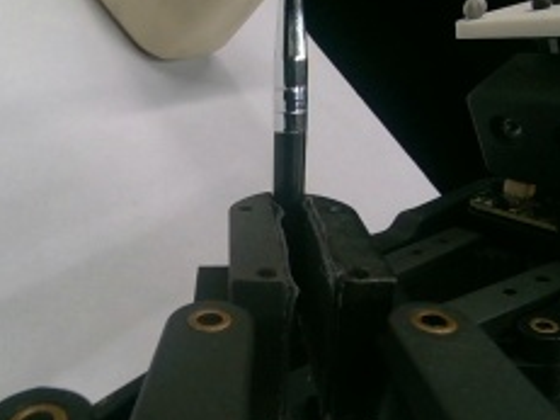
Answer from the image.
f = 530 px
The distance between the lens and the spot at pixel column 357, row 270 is 8.5 cm.
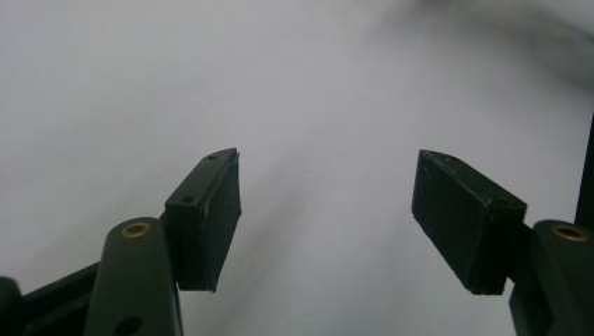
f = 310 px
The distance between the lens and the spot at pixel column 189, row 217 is 7.0 cm.
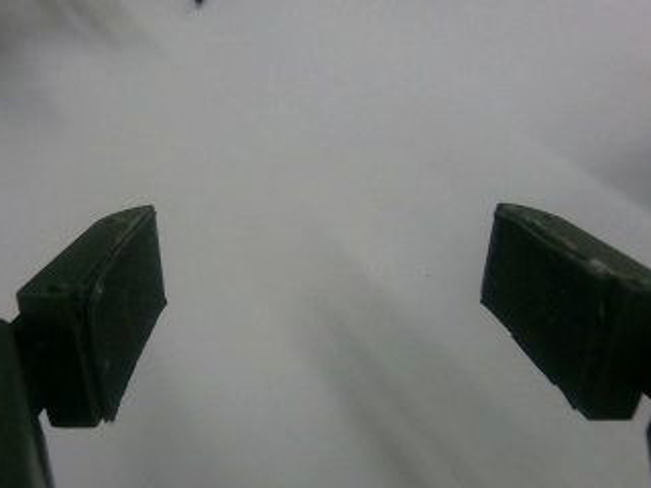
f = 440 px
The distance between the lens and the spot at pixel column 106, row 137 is 24.4 cm.
